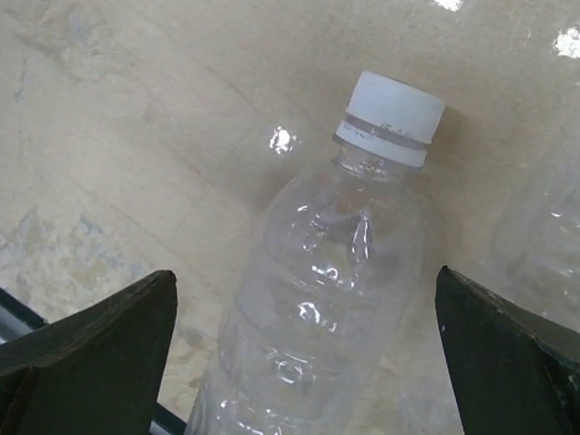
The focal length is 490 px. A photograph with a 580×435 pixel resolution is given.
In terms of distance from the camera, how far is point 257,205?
22.2 cm

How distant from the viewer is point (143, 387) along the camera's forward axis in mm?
120

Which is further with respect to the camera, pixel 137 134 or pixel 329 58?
pixel 137 134

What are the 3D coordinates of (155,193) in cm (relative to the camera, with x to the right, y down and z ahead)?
(-6.8, -1.2, 24.6)

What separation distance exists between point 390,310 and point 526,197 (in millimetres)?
69

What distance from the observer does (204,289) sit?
24.7 centimetres

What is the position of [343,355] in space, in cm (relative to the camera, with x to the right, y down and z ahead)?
(2.3, 6.0, 20.7)

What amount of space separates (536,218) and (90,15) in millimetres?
222

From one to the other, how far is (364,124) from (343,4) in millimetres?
62

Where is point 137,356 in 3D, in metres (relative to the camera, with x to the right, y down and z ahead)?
(-0.036, 0.033, 0.116)

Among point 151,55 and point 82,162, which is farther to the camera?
point 82,162

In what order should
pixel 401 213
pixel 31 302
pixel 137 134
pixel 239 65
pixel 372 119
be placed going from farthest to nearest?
pixel 31 302 > pixel 137 134 > pixel 239 65 > pixel 401 213 > pixel 372 119

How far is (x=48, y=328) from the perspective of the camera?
3.89 inches

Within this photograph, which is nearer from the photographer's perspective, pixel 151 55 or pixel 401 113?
pixel 401 113

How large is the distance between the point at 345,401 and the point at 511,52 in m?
0.16

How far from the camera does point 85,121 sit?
25.5 centimetres

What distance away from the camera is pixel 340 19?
18.7 cm

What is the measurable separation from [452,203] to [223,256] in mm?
112

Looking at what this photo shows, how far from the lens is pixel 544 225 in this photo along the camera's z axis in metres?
0.17

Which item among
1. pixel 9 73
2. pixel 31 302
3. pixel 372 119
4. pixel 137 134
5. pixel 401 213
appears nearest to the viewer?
pixel 372 119

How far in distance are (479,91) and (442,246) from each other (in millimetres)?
60

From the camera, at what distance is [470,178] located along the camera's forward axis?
7.09 inches

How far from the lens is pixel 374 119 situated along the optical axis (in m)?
0.15
